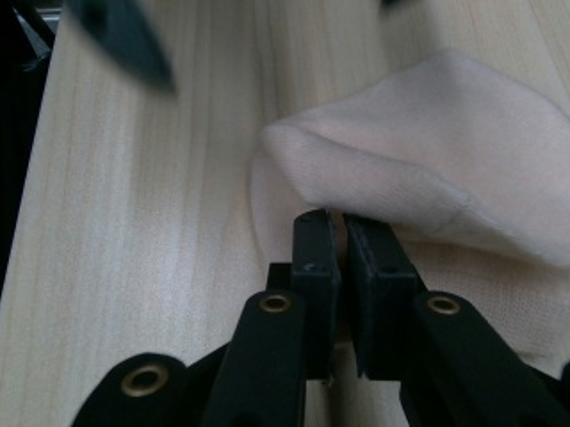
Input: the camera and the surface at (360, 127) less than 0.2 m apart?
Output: Yes.
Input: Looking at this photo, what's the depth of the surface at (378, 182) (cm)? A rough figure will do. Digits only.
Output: 8
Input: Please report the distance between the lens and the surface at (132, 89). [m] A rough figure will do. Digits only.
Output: 0.14
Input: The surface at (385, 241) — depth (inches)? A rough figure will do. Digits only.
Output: 3
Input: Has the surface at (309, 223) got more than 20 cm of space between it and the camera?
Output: No.
